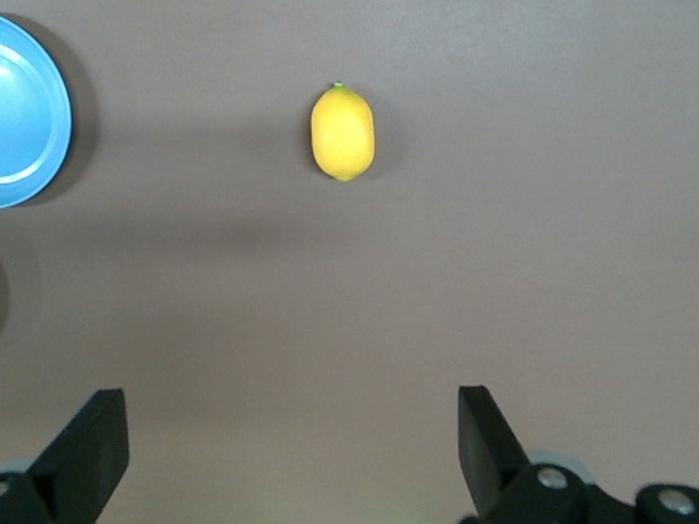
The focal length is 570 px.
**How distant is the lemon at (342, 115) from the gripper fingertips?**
around 0.360 m

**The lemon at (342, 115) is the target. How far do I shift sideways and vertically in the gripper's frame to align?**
right by 0.024 m / up by 0.086 m

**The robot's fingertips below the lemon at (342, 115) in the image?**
yes

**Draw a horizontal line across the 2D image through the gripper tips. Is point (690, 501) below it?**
yes

